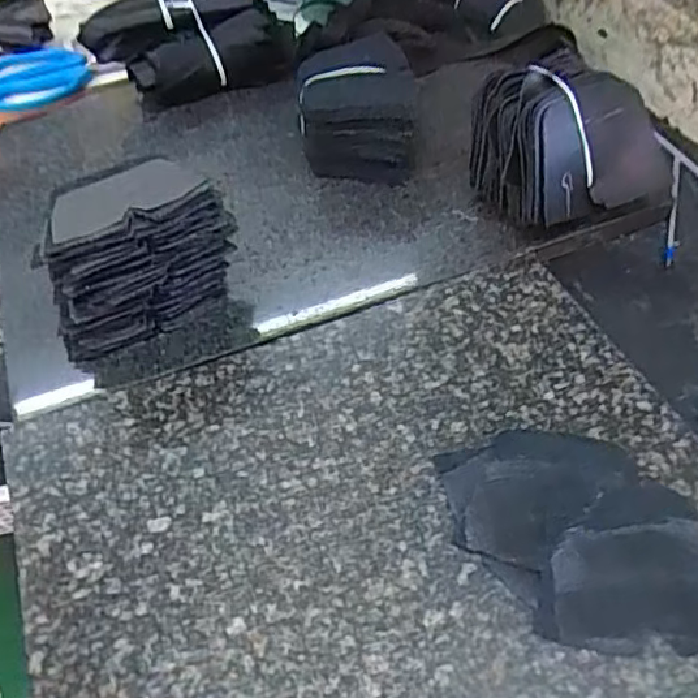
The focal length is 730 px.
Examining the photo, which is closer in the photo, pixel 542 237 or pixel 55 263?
pixel 55 263

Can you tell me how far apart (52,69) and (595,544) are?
25.65 inches

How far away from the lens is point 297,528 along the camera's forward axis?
0.365 metres

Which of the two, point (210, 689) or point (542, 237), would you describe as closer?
point (210, 689)

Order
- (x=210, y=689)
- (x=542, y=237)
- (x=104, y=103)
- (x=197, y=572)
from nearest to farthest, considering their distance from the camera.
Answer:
(x=210, y=689) → (x=197, y=572) → (x=542, y=237) → (x=104, y=103)

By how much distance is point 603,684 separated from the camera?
1.014 ft

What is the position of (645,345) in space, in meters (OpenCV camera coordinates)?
(0.186, -0.002, 0.457)

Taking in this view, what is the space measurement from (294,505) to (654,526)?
176 millimetres

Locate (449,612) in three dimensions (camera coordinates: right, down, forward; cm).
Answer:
(4.6, 12.1, 33.3)

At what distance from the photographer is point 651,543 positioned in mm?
345

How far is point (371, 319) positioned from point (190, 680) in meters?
0.231

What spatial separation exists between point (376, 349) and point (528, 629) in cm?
18.1

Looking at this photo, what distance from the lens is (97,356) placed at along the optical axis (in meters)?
0.446

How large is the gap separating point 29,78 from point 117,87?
0.320 ft

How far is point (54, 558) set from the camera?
36.1 centimetres

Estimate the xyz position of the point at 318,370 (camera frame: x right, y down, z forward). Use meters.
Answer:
(-0.018, 0.013, 0.430)

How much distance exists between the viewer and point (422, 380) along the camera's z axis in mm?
424

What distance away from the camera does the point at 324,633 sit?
1.080 ft

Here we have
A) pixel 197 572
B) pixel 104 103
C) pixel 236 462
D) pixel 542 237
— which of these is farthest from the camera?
pixel 104 103

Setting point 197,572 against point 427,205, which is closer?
point 197,572

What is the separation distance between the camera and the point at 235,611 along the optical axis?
0.338 metres

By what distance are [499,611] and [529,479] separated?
0.226ft

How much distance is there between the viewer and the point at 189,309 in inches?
18.17
